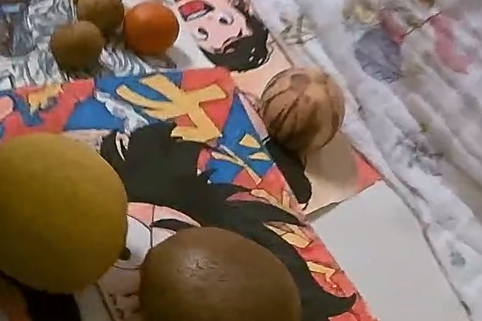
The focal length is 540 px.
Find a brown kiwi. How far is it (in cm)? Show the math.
Position in the image: (218, 298)
Edges: (141, 306), (300, 306)
Size in pixels = 300 − 141 = 159 px
Real size ≈ 6.0 cm
Distance from the camera = focal length × real size / size in pixels = 540 × 6.0 / 159 = 20.4 cm
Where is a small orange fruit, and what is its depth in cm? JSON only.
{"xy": [149, 27], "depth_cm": 30.4}
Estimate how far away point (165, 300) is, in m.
0.19
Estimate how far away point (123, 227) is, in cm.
18.9
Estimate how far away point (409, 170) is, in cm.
34.9
